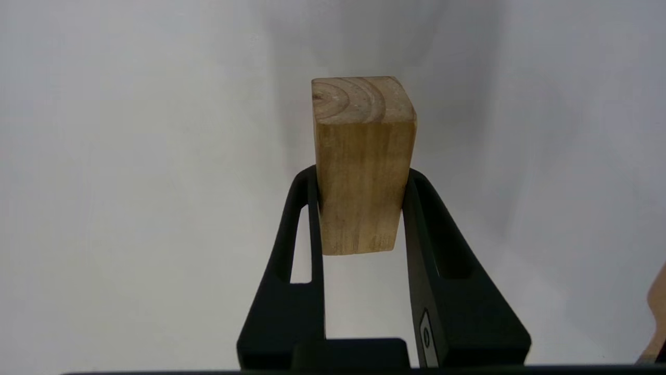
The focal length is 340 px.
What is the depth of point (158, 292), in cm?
22.5
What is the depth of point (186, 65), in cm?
13.9
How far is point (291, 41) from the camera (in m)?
0.132
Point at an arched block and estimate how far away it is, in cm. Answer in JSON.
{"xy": [362, 166], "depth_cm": 10.4}
